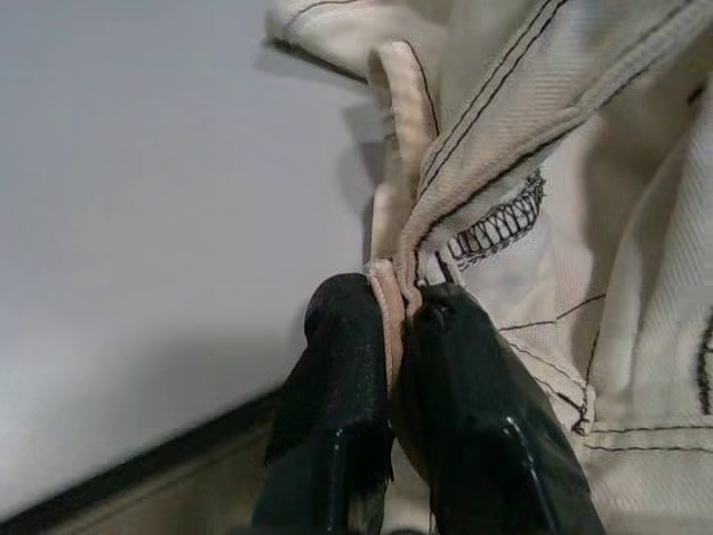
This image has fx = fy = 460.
How far is the spot at pixel <510, 128> from me, looking through this camera? In cm, please. Just the number.
Answer: 7.8
Please tell me the depth of the spot at pixel <558, 444> as seen from the camera. In cm, please. Just the number.
Answer: 6.3
Give the 3D distance separating the garment at <392, 292> and the spot at pixel <439, 342>. In cm, please. Just the number.
Answer: 1.6
From this vantage point, how far off is the garment at <392, 292>? In cm, please. Just the number.
Answer: 8.5
distance camera the spot at pixel <519, 158>
In cm, please. Just the number.
Answer: 7.7
What's the 3D distance the spot at pixel <442, 337> to the spot at pixel <510, 128>? In cm, please. Just the number.
Answer: 3.8
Less than 4 cm between the lens and the spot at pixel <442, 337>? Yes or no?
Answer: no
